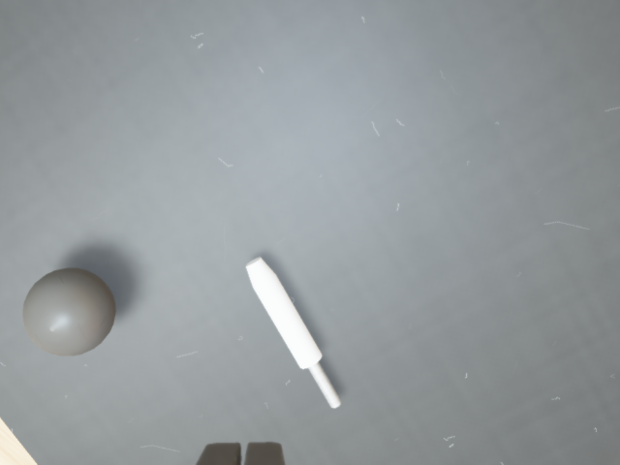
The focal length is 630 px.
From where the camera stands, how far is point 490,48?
7.16 inches

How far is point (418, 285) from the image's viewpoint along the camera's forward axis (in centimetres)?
20.0

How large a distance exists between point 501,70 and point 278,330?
105 millimetres

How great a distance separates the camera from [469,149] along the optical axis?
189mm

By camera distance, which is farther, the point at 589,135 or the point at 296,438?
the point at 296,438

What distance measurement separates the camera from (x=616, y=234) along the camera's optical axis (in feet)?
0.639

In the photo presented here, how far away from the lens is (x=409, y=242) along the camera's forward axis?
196 mm

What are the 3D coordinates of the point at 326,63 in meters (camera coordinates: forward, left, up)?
(0.183, -0.005, 0.049)

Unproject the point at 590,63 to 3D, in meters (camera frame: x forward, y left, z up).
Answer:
(0.182, -0.080, 0.048)

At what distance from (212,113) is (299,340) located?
74 mm

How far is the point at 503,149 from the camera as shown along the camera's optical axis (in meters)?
0.189

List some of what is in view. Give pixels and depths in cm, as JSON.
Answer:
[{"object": "ball", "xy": [69, 312], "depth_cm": 17.7}, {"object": "plug", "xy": [290, 325], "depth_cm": 19.5}]

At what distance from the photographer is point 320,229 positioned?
0.196 m

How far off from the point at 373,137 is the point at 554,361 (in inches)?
3.70

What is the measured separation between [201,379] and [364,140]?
9.5cm

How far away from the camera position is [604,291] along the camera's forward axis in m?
0.199
